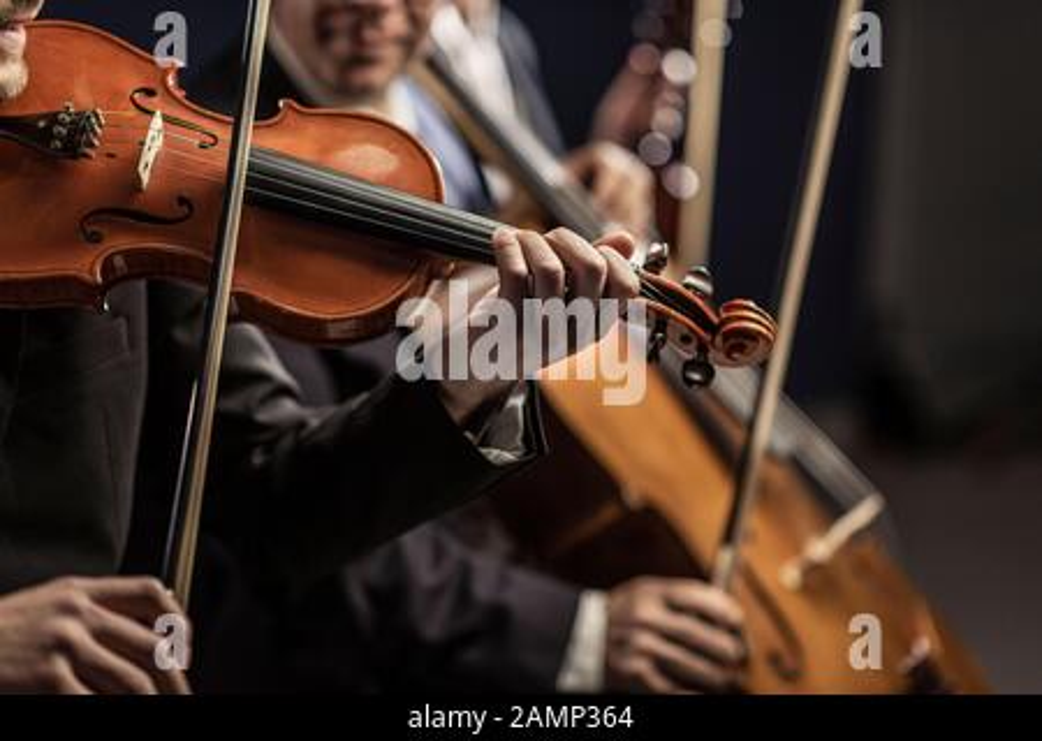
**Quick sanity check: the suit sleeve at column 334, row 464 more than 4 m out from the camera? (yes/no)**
no

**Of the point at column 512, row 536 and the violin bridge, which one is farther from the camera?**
the point at column 512, row 536

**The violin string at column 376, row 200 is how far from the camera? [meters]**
1.66 m

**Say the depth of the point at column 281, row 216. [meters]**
1.67 m

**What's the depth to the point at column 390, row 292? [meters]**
1.66 m

